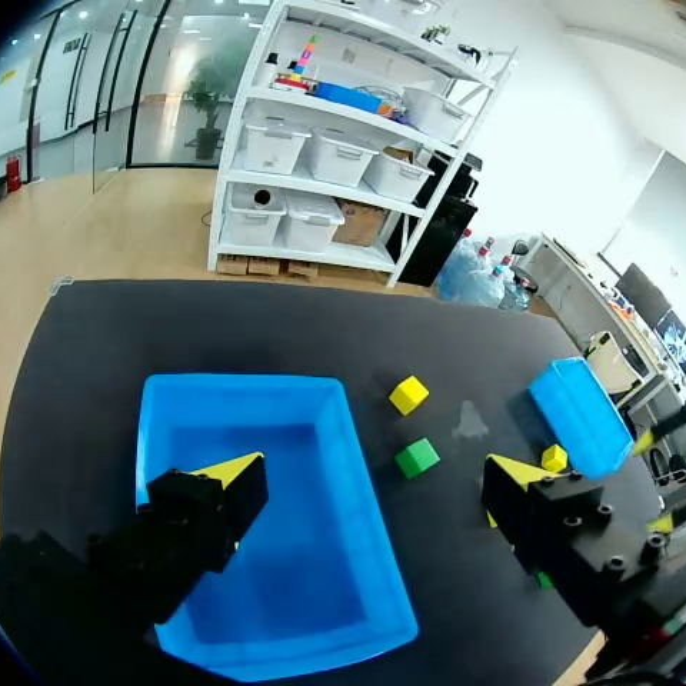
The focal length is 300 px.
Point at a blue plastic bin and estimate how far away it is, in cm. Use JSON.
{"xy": [575, 403], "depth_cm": 41.1}
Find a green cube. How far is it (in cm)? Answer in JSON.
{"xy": [419, 456], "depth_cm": 29.4}
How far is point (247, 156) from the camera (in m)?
1.038
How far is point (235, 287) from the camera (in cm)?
38.2
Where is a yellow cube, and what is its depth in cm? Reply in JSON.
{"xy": [409, 393], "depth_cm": 34.8}
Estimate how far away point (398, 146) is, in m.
1.540
